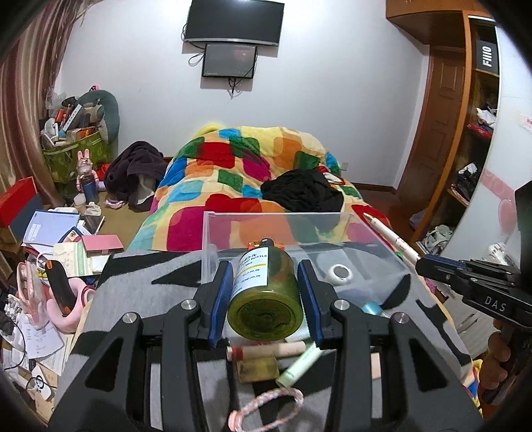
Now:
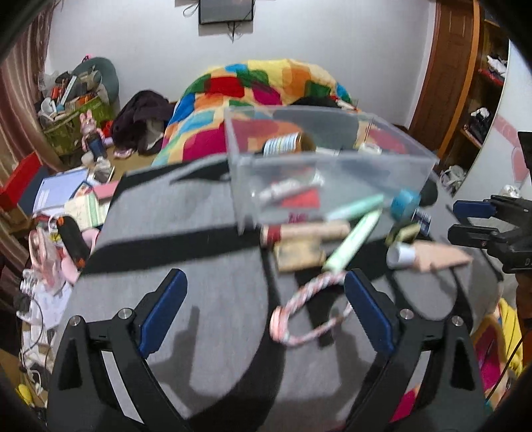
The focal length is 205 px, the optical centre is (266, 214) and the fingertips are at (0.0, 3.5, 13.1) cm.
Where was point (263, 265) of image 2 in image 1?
[227, 375]
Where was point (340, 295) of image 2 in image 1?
[289, 401]
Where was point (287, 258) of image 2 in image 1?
[246, 373]
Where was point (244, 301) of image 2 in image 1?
[210, 402]
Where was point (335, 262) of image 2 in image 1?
[286, 378]
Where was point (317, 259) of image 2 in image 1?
[270, 375]
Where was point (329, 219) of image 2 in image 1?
[287, 340]
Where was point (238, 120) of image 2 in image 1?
[216, 216]
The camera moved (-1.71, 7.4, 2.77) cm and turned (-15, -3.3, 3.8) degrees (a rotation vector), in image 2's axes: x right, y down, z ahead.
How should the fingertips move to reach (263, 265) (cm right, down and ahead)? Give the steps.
Same point in image 1: (227, 375)
Lens distortion: too large to triangulate
Depth: about 16.6 cm
Right of the camera = (x - centre x) * depth / focal length = (263 - 266) * 16.6 / 205 = -0.2 cm
Down from the camera = (y - centre y) * depth / focal length = (265 - 214) * 16.6 / 205 = 4.1 cm
From the fingertips = (right, down, depth) - fingertips = (-0.2, 4.1, 16.6) - (0.0, 3.5, 13.1) = (-0.2, 0.6, 3.5) cm
Is that point where the fingertips would close? no
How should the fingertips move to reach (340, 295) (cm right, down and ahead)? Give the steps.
Same point in image 1: (289, 401)
Lens distortion: too large to triangulate
Depth: about 14.5 cm
Right of the camera: about 5.8 cm
Down from the camera: about 6.4 cm
From the fingertips = (right, down, depth) - fingertips = (5.8, 6.4, 14.5) - (0.0, 3.5, 13.1) = (5.8, 2.9, 1.4) cm
Is that point where the fingertips would close? no
